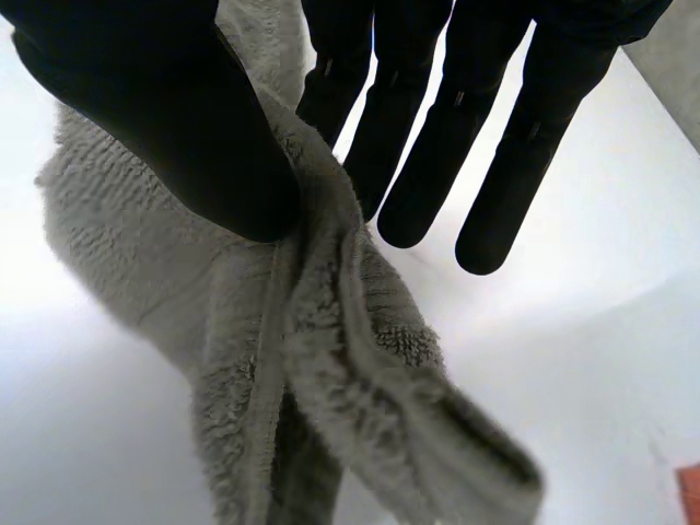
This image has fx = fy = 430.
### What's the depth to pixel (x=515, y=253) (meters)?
About 0.298 m.

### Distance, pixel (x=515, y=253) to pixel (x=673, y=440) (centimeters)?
I'd say 16.1 cm.

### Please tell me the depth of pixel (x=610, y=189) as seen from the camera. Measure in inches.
Somewhere near 15.6 in.

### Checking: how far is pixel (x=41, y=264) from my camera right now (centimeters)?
The depth is 17.7 cm.

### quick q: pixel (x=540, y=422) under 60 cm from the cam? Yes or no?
Yes.

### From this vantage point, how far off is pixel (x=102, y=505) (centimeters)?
Approximately 15.3 cm.

